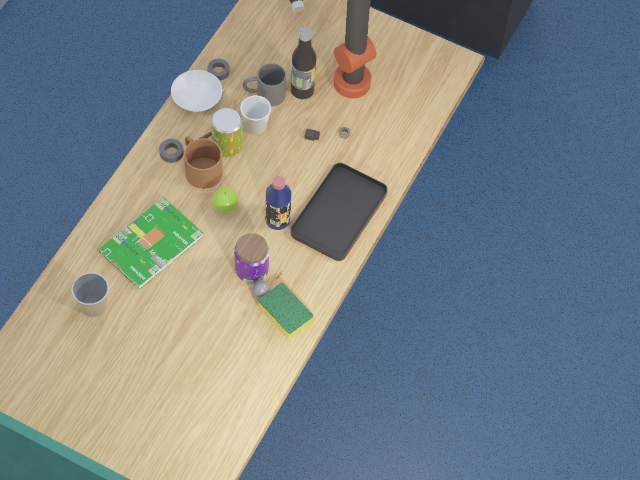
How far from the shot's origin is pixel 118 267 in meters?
3.393

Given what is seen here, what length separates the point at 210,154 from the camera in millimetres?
3554

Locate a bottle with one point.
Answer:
(278, 204)

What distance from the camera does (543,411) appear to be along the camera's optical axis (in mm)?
4086

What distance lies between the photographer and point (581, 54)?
15.533 ft

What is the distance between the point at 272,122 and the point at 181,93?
0.793ft

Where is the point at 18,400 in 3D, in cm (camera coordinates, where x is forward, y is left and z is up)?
(323.0, 66.5, -35.4)

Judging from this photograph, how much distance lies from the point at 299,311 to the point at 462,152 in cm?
135.6

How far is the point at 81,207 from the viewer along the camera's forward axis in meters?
4.365

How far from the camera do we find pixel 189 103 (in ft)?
11.981

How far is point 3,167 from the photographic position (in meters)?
4.425

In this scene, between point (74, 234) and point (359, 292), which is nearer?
point (74, 234)

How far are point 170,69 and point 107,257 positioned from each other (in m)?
1.355

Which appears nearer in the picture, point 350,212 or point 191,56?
point 350,212

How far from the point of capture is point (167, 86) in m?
4.604

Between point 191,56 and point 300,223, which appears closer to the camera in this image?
point 300,223

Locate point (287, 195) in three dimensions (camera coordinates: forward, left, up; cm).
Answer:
(337.9, 7.5, 10.3)

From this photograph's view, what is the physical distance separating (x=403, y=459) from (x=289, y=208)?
931mm
